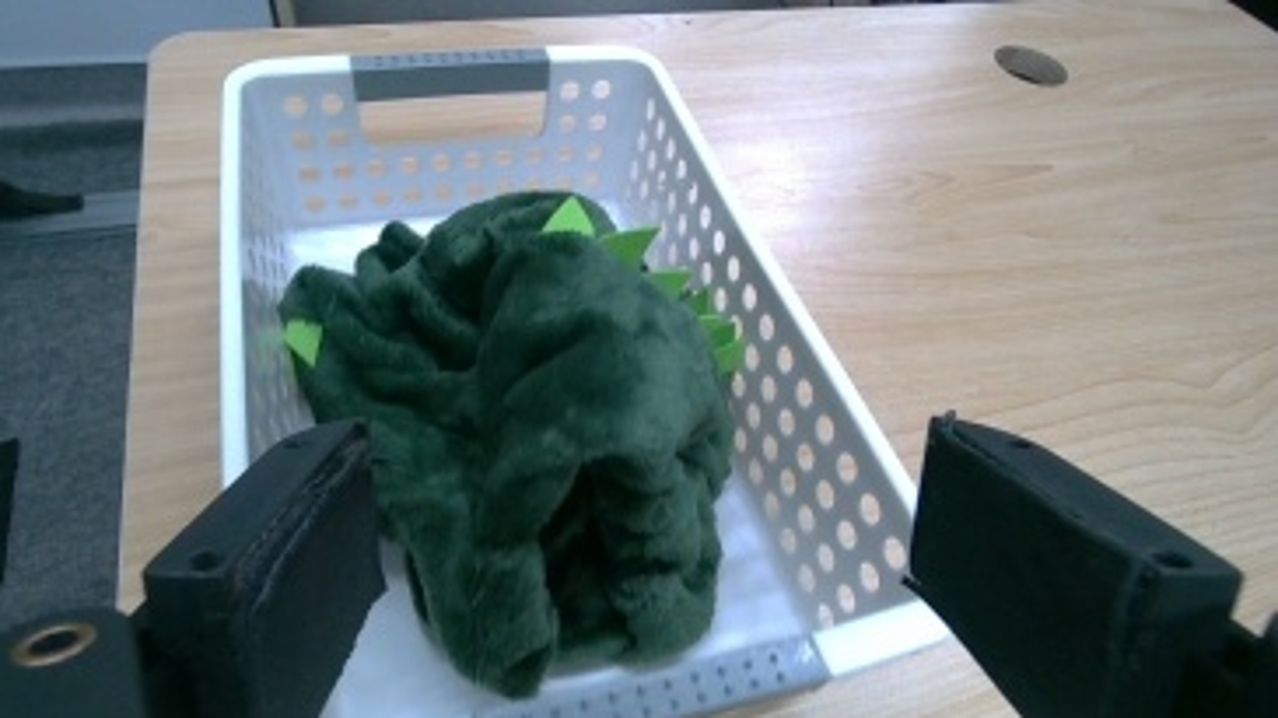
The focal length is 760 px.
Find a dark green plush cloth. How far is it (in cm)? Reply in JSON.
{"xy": [523, 366], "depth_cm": 21.3}
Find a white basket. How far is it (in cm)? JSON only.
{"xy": [817, 607], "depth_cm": 24.6}
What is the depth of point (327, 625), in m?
0.082
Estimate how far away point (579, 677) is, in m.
0.237
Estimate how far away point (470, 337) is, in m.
0.265
